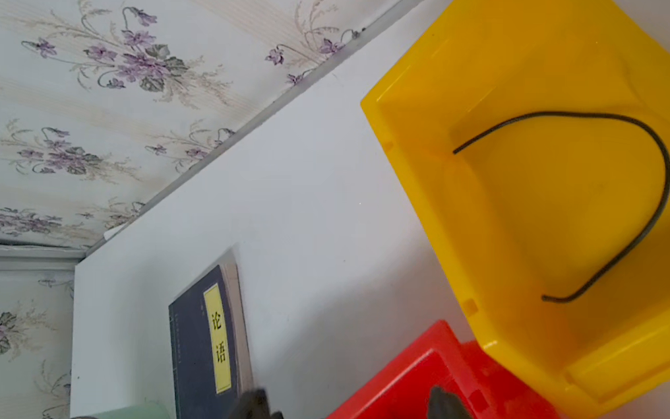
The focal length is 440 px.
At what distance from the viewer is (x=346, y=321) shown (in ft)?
1.155

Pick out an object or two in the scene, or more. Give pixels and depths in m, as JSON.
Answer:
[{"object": "yellow bin", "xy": [421, 194], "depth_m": 0.222}]

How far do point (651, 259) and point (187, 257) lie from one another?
0.449 metres

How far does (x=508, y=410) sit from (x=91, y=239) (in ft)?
2.495

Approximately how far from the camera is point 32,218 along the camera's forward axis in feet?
2.211

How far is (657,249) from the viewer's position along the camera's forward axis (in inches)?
8.47

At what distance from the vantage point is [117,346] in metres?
0.634

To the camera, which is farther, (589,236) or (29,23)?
(29,23)

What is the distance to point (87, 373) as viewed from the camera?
695mm

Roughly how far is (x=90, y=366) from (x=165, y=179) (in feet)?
0.975

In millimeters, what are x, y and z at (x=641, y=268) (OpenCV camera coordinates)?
(150, 26, 219)

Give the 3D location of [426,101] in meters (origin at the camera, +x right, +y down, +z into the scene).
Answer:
(0.055, -0.061, 0.261)

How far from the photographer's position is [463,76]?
25.6 centimetres

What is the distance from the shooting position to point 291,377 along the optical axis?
388 millimetres

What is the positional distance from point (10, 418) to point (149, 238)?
37.3cm

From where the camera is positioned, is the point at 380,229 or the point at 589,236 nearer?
the point at 589,236

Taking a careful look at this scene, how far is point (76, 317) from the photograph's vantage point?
2.453ft
